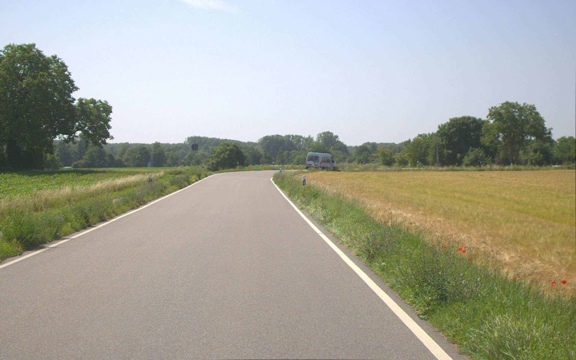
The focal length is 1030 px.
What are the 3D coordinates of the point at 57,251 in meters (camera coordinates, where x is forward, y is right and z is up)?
(18.39, -4.09, -1.33)

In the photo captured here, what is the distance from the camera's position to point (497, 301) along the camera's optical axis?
952 centimetres

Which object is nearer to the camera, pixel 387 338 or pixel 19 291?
pixel 387 338

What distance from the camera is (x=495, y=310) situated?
29.5 ft

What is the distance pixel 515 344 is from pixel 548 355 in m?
0.52

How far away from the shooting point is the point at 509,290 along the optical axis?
33.8 feet

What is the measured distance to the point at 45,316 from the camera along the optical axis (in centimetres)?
1041

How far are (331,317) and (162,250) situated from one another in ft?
27.0

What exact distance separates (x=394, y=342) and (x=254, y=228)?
622 inches

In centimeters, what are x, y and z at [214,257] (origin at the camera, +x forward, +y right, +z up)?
(1658, -116, -131)

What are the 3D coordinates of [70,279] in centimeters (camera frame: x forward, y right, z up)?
(1382, -290, -138)

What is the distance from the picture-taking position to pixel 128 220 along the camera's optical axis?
27.6 metres

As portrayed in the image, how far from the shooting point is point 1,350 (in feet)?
27.9

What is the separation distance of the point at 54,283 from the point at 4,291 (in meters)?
0.92

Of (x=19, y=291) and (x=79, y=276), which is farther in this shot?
(x=79, y=276)

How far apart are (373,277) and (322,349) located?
5.59 meters

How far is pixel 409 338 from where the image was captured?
9166 mm

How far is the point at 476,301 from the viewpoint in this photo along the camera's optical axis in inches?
368

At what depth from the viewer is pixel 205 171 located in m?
78.6

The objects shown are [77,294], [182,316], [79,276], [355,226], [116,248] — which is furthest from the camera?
[355,226]

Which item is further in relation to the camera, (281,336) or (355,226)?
(355,226)

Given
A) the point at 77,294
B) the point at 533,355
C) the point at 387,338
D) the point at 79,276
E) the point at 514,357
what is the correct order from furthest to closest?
the point at 79,276 → the point at 77,294 → the point at 387,338 → the point at 514,357 → the point at 533,355

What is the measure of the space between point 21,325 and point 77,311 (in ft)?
3.18
